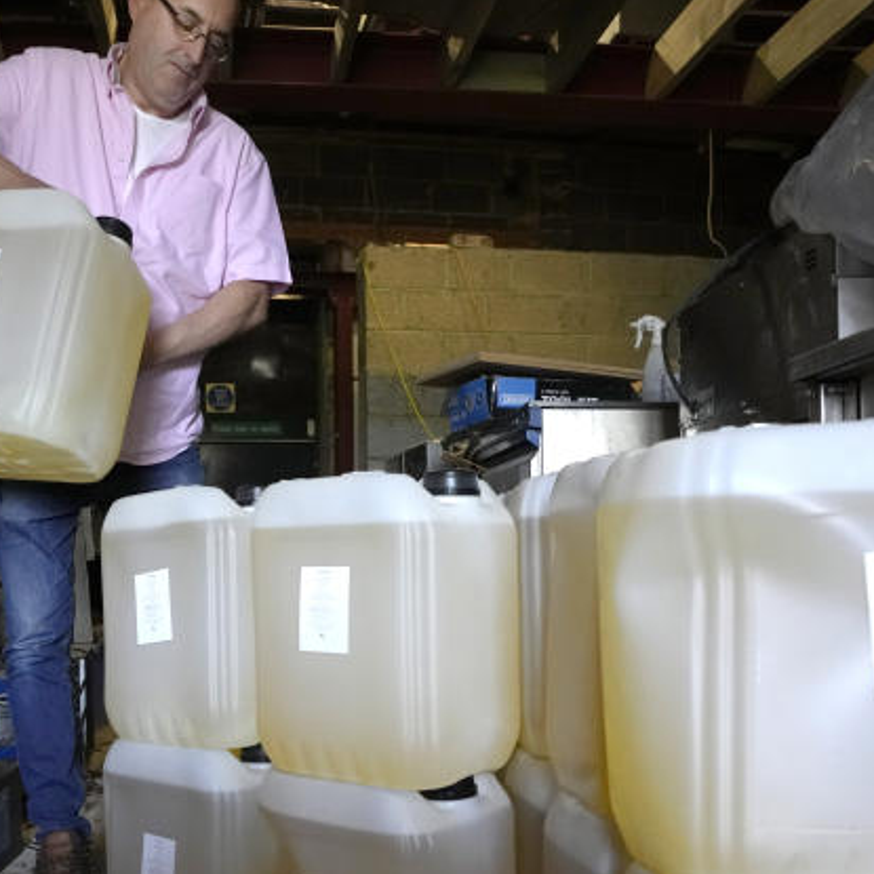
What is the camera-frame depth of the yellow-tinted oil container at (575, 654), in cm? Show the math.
Opposite edges: (582, 461), (573, 796)
Real span parallel to the image plane: about 36.2 cm
Span in the image = sqrt((582 - 573)^2 + (796 - 461)^2) = 335 px
Focal length: about 950 px
Depth = focal length * real span / span in the image = 950 * 36.2 / 335 = 102.7 cm
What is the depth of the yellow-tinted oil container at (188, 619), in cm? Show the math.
Opposite edges: (176, 487), (183, 748)
Real span parallel to the image plane: about 35.7 cm
Span in the image = sqrt((183 - 176)^2 + (748 - 487)^2) = 261 px
Depth = focal length * real span / span in the image = 950 * 35.7 / 261 = 129.9 cm
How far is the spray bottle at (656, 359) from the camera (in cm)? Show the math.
Opposite edges: (645, 314), (660, 403)
Real span parallel to the image plane: about 26.2 cm
Span in the image = sqrt((660 - 645)^2 + (403 - 314)^2) = 90 px
Depth = focal length * real span / span in the image = 950 * 26.2 / 90 = 276.6 cm
